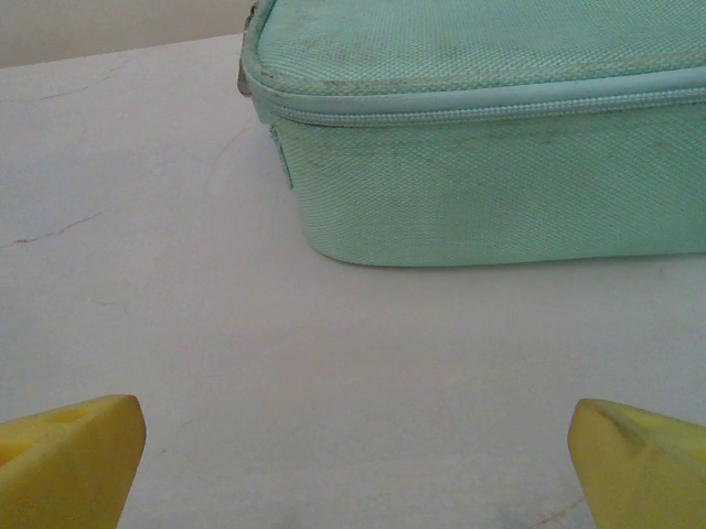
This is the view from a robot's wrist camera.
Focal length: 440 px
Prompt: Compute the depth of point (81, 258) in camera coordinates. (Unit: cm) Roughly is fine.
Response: Around 23 centimetres.

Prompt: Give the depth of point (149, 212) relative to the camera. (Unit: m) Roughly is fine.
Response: Roughly 0.24 metres from the viewpoint.

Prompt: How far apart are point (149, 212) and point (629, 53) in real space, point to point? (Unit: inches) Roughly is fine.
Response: That's roughly 9 inches.

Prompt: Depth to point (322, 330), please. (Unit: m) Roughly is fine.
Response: Point (322, 330) sits about 0.18 metres away.

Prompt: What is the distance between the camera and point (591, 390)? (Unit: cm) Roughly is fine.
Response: Looks like 15 centimetres.

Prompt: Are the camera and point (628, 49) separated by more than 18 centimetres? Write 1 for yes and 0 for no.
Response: 0

